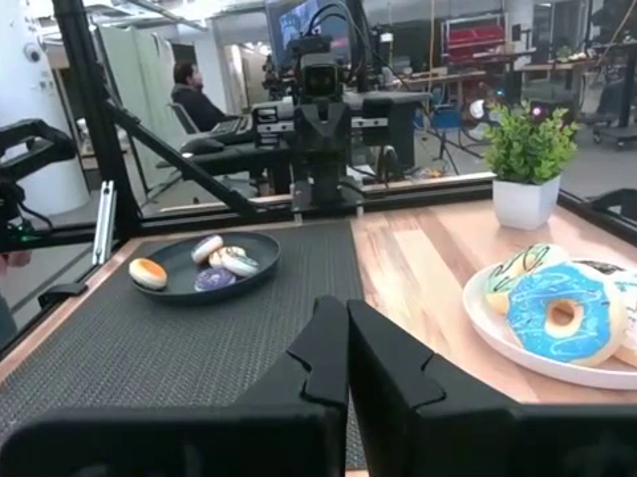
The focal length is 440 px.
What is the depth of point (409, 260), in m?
0.548
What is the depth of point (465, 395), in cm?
6.1
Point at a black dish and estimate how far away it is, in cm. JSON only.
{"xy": [171, 257], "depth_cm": 61.5}
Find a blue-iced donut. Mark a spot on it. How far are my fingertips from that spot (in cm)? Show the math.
Where the fingertips would meet: pixel (346, 317), depth: about 10.9 cm
Blue-iced donut: pixel (566, 317), depth: about 32.8 cm
Ahead = object depth - fingertip depth = 32.8 - 10.9 = 21.9 cm
Right of the fingertips: about 18.9 cm
Down from the fingertips: about 3.8 cm
Distance = sqrt(ahead^2 + right^2 + down^2) = sqrt(21.9^2 + 18.9^2 + 3.8^2) = 29.2 cm
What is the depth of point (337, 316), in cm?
9.7
